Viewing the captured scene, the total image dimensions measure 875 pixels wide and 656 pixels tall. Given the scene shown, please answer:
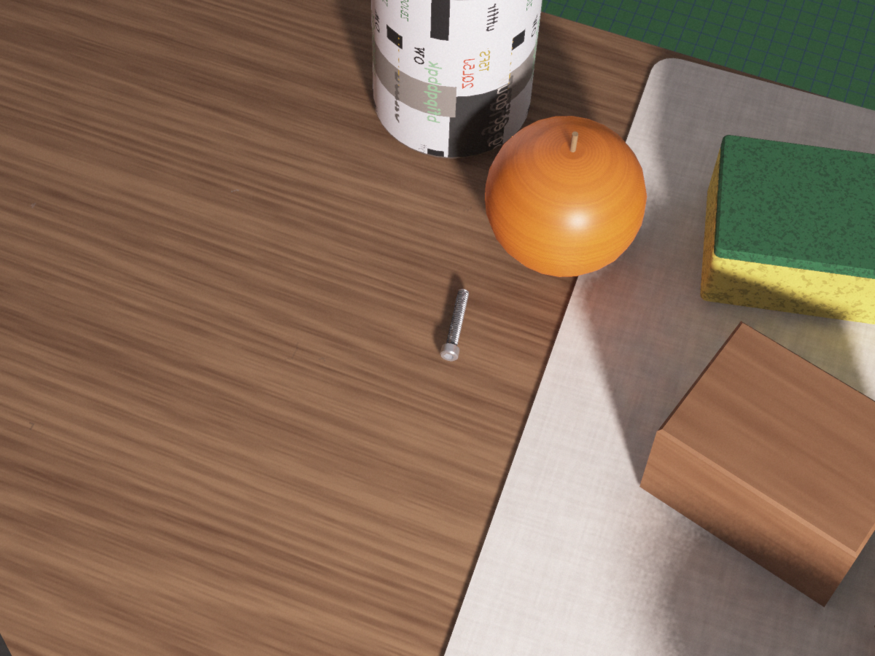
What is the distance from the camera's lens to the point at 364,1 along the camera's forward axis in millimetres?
735

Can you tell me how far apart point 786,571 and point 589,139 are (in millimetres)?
190

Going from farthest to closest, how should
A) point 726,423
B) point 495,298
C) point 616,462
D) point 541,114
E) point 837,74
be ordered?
point 837,74
point 541,114
point 495,298
point 616,462
point 726,423

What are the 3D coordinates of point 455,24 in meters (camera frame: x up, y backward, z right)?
(0.124, -0.605, 0.007)

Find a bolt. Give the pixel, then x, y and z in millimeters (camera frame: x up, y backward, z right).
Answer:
(455, 327), at (0, -628, 8)

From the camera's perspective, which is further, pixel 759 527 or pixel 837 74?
pixel 837 74

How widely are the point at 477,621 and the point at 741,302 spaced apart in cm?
18.4

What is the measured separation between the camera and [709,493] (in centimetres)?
56.2

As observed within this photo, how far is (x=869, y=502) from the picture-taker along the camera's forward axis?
0.54 m

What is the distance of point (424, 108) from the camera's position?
25.72 inches

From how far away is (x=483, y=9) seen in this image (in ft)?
1.97

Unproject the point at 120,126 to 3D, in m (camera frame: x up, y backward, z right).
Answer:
(0.094, -0.690, -0.148)

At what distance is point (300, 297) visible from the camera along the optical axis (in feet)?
2.11

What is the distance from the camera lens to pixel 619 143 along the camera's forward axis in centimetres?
61.5

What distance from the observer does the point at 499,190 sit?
2.015 feet

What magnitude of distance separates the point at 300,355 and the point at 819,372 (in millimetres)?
213

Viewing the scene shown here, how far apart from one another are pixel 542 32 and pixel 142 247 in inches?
8.84

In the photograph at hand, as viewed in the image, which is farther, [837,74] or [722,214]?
[837,74]
